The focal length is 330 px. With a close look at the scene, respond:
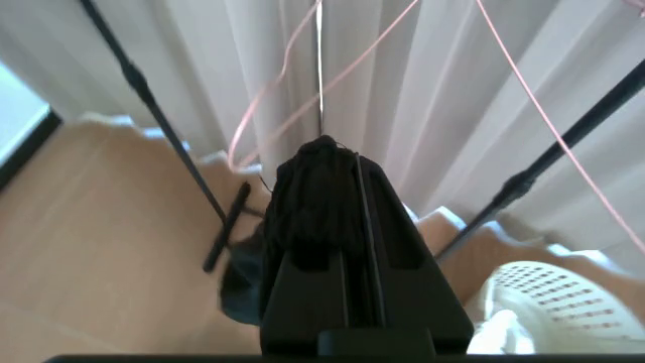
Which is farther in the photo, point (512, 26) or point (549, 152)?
point (512, 26)

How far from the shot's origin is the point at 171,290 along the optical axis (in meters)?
1.260

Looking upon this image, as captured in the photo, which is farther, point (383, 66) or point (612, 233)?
point (612, 233)

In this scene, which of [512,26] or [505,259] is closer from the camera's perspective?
[512,26]

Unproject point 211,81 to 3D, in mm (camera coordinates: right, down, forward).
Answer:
(-324, -293, 971)

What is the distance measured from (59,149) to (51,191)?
9.30 inches

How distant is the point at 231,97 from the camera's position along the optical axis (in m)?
1.015

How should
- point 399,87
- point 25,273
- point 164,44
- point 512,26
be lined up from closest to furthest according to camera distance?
1. point 512,26
2. point 399,87
3. point 164,44
4. point 25,273

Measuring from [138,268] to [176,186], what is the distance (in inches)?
15.11

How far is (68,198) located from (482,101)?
1.677 meters

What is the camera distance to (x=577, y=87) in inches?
26.38

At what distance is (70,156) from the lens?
1567mm

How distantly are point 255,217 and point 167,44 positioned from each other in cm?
74.2

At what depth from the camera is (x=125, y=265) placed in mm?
1306

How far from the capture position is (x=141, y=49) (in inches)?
37.65

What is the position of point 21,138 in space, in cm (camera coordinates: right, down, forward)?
(-136.8, -18.9, 148.4)

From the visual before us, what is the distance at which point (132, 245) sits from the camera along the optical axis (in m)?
1.348

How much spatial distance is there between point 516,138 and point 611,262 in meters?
0.805

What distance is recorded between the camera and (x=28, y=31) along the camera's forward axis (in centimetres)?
111.7

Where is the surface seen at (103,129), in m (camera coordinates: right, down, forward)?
(-1.102, -0.256, 1.652)

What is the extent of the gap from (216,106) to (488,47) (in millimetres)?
801

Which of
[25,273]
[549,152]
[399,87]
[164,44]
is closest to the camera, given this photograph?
[549,152]

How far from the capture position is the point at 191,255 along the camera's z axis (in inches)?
52.31
